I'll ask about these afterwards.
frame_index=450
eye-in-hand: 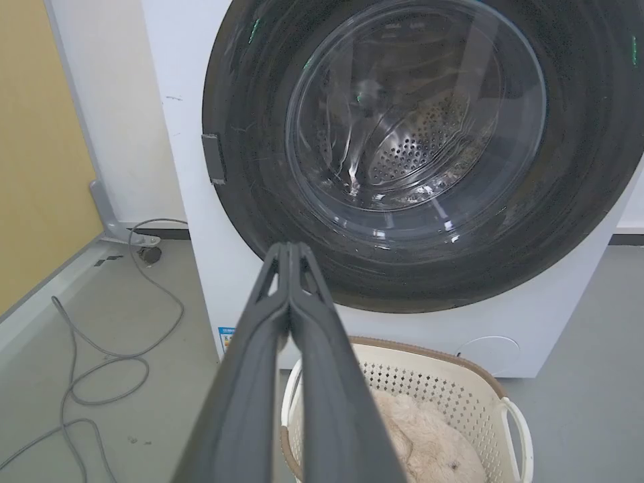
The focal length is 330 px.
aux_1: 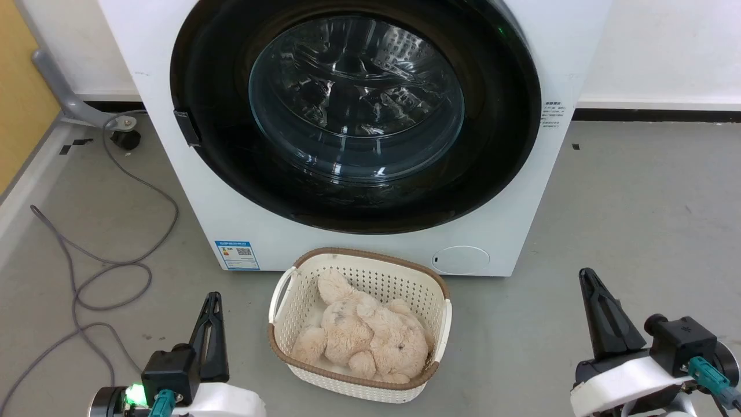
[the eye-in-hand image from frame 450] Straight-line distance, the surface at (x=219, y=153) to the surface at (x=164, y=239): 86 centimeters.
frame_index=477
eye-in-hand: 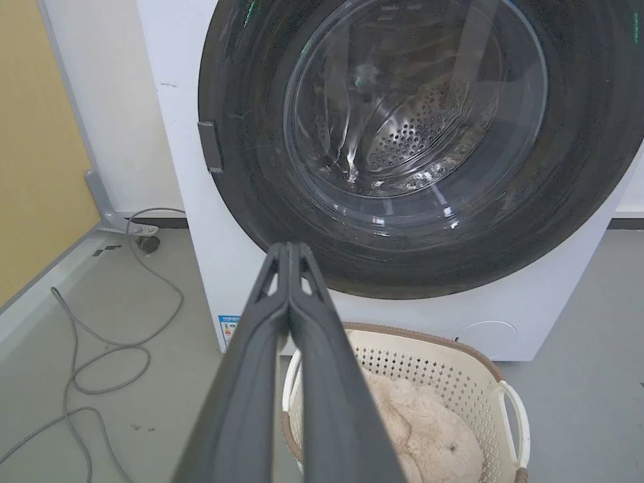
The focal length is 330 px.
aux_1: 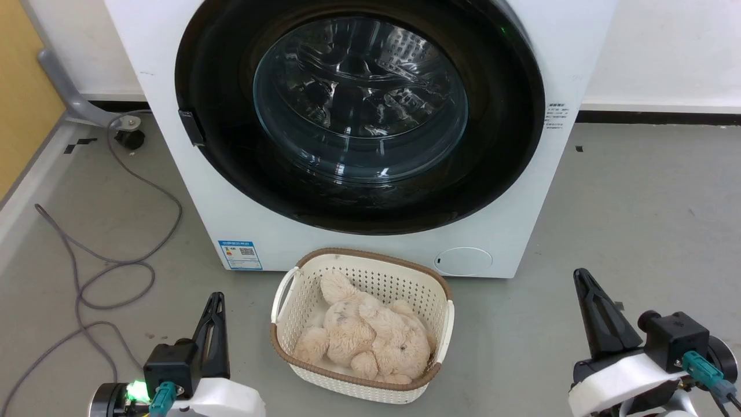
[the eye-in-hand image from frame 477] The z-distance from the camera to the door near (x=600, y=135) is 36 centimeters.
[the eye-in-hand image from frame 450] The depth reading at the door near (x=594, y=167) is 37 centimeters.
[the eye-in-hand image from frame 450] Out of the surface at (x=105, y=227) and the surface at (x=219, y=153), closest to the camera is the surface at (x=219, y=153).
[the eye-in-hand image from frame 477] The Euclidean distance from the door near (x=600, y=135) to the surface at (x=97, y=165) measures 119 centimeters.
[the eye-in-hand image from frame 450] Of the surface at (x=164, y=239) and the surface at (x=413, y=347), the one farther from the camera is the surface at (x=164, y=239).
